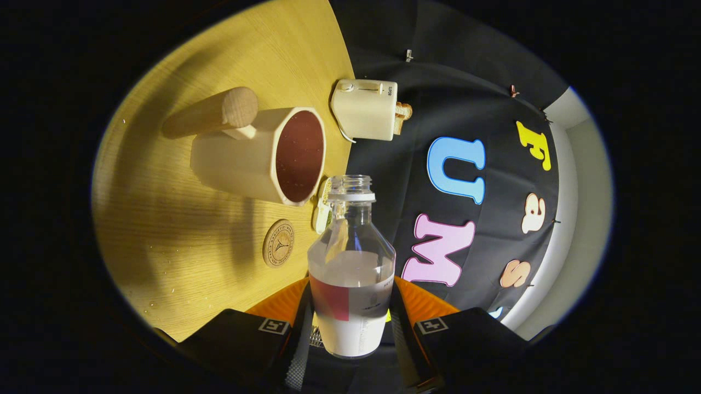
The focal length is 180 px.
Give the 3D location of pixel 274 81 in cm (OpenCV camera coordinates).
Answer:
(-11.3, -19.4, 17.1)

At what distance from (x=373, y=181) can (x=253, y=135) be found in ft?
2.182

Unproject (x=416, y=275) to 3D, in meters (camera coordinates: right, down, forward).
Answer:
(0.265, 0.358, 0.694)

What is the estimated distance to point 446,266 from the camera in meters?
0.679

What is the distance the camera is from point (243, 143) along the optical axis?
2.88 inches

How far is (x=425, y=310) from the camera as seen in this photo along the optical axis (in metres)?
0.082

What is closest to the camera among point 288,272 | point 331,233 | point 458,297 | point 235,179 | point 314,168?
point 235,179

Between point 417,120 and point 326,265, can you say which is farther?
point 417,120

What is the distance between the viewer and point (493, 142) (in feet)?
2.151

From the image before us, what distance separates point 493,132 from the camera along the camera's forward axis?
2.148ft

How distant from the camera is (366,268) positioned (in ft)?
0.315

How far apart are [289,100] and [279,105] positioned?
0.033 m

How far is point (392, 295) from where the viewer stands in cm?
11.1

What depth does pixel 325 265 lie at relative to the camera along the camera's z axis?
0.099m

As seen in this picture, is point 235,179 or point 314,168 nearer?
point 235,179

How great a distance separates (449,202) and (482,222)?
210 mm

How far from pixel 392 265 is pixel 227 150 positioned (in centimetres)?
12.6

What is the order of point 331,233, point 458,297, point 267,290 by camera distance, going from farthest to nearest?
1. point 458,297
2. point 267,290
3. point 331,233

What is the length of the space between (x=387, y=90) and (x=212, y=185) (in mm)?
412

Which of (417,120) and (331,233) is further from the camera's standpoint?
(417,120)

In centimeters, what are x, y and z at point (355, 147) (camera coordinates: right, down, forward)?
(-0.2, -27.7, 73.3)

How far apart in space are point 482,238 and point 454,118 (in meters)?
0.669

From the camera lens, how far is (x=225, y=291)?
0.459 ft
